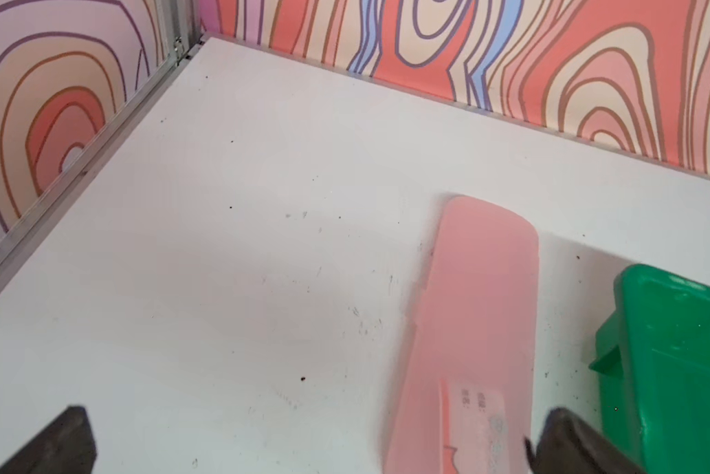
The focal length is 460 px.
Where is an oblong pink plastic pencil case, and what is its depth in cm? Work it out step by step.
Location: (473, 361)
Edge pixels: (399, 368), (534, 375)
Size in pixels = √((534 - 399)² + (375 - 368)²) = 135 px
Real size ≈ 8.4 cm
Depth = focal length · real size / size in pixels = 460 · 8.4 / 135 = 28.6 cm
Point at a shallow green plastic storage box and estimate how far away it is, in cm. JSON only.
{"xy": [625, 309], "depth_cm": 27.3}
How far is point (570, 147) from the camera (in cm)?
45.7
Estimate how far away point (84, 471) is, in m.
0.093
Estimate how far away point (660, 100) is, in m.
0.448
